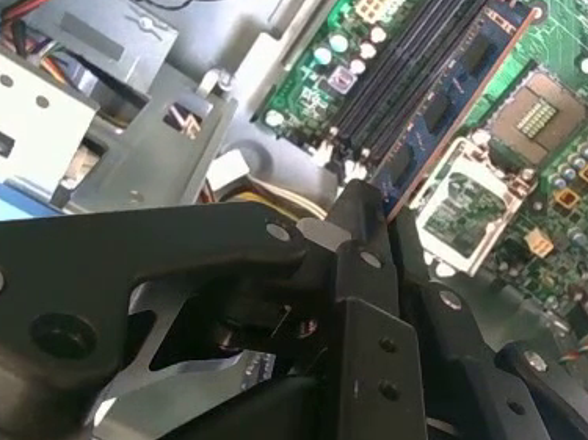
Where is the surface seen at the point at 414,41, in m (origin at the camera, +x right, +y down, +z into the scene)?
(0.058, -0.085, 0.294)

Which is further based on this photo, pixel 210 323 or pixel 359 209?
pixel 359 209

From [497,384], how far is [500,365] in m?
0.020

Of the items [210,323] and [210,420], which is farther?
[210,323]

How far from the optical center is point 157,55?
10.66 inches

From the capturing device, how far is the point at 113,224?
3.63 inches

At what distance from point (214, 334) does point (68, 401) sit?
0.136 feet

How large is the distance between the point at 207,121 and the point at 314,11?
76 millimetres

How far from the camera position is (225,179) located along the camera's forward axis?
1.033 ft

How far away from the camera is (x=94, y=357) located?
0.070m

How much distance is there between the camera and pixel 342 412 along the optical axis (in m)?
0.072

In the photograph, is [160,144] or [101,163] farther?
[160,144]

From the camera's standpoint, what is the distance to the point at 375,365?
0.272ft

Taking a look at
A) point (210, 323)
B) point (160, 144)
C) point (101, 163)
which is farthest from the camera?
point (160, 144)

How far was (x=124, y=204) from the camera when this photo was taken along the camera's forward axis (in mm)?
210

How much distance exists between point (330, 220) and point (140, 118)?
0.471 ft

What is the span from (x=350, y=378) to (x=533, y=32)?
265mm

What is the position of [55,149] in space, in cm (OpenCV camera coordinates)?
(-6.7, -2.0, 18.2)

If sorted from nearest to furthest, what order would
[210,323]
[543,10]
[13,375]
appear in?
1. [13,375]
2. [210,323]
3. [543,10]

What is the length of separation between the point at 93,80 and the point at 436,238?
193mm

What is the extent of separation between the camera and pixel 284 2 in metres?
0.310

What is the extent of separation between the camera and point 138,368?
94 mm

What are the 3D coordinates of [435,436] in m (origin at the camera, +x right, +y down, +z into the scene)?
(0.020, 0.030, 0.085)
